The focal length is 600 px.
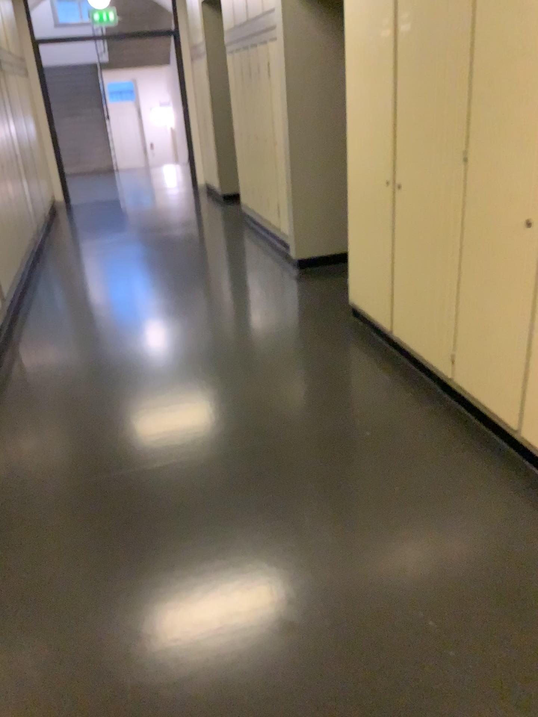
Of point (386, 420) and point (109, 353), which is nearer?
point (386, 420)

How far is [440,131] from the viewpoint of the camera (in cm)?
252

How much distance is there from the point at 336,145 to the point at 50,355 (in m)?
2.79

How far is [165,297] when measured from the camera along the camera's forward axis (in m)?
4.62

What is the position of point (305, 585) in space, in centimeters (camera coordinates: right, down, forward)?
(12, 74, 190)

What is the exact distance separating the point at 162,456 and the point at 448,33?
6.84ft

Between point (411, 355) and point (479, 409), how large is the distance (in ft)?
2.23

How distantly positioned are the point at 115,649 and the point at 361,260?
2.53m

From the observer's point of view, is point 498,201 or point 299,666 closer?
point 299,666

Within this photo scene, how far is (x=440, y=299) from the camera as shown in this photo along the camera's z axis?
2766 millimetres

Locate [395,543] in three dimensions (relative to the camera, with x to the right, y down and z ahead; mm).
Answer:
(430, 652, 2029)

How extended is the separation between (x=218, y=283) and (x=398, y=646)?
351 cm

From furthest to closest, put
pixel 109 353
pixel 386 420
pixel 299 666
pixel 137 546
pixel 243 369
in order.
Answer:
pixel 109 353, pixel 243 369, pixel 386 420, pixel 137 546, pixel 299 666

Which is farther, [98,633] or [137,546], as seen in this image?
[137,546]

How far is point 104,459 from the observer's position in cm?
263

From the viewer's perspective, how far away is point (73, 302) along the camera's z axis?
4.64 metres

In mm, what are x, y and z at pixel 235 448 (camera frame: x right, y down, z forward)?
(-143, 429, 2643)

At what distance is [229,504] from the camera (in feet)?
7.53

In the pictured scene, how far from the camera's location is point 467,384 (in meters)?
2.62

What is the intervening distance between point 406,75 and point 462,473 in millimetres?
1773

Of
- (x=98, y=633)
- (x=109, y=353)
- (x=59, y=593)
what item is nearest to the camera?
(x=98, y=633)

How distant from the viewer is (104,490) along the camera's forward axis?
2.43 meters

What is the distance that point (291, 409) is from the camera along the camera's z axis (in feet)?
9.61
